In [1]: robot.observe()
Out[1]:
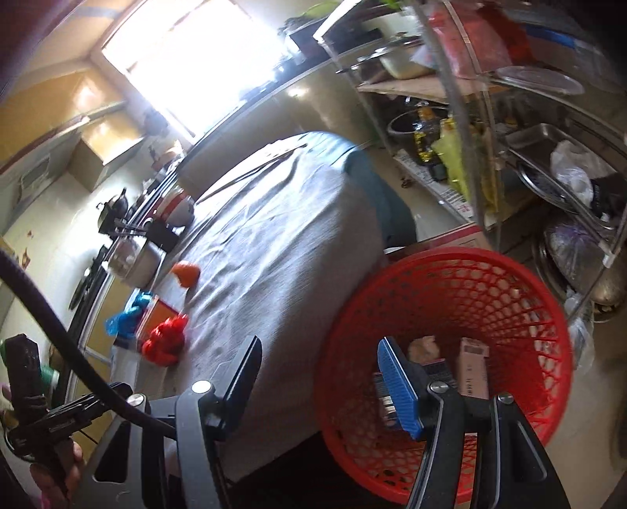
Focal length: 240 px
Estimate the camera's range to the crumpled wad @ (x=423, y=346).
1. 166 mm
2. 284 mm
2.
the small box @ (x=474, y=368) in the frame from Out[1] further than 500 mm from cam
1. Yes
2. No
2.
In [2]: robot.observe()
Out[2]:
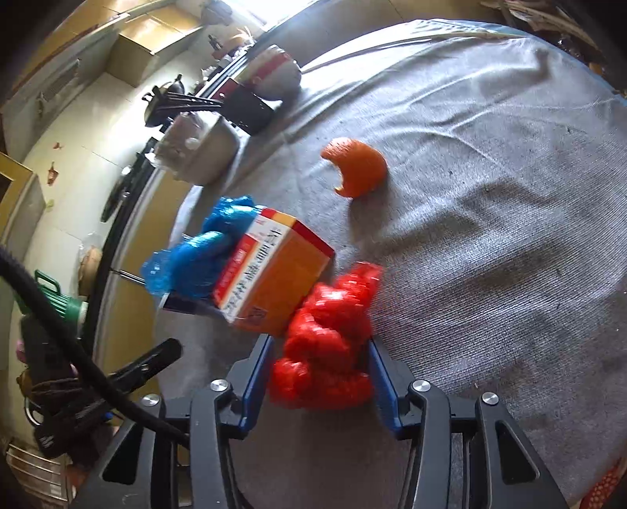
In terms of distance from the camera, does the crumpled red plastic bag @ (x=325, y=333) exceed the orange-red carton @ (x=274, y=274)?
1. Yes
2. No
2.
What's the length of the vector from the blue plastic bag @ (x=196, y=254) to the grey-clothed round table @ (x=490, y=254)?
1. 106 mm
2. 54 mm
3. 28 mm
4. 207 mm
4.
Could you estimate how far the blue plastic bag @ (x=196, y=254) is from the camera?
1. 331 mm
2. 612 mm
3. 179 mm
3.
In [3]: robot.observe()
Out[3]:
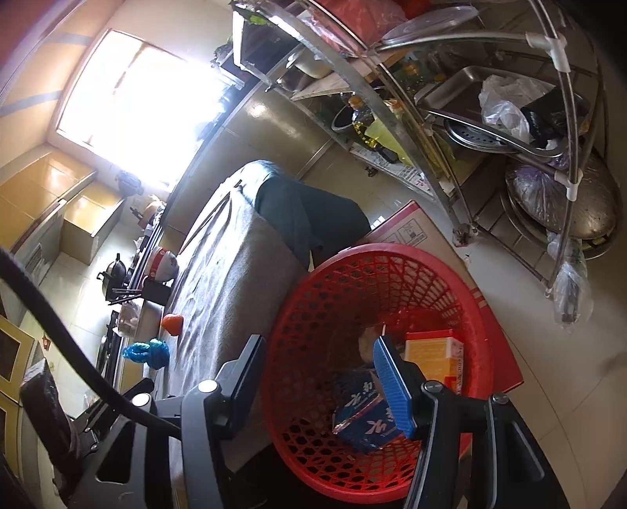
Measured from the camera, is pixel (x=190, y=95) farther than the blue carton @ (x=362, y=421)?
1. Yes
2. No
1.
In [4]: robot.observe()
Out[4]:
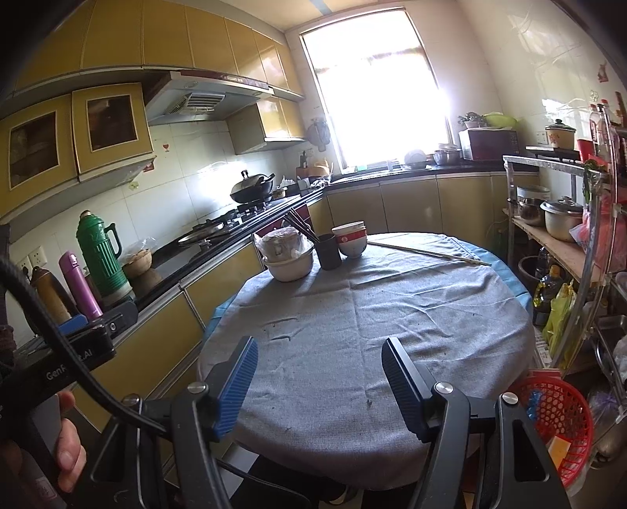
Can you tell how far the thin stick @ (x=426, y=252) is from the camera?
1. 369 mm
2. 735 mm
2.
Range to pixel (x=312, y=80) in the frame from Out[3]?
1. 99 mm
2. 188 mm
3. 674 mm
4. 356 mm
3.
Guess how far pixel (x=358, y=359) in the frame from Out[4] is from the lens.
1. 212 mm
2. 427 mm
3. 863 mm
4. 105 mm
2.
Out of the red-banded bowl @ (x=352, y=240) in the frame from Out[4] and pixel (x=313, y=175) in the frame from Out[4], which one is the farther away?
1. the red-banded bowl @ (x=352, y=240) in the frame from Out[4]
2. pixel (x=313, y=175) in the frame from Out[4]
2.
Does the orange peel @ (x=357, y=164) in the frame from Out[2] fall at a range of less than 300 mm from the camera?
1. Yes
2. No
1.
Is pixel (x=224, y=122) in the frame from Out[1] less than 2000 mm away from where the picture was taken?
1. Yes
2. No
1.
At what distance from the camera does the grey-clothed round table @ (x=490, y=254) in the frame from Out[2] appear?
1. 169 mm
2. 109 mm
2.
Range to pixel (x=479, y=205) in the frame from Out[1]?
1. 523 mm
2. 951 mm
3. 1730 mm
1.
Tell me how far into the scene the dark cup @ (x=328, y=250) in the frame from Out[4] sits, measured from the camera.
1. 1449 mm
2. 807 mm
2.
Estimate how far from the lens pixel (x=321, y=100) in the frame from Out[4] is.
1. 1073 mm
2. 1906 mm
2.
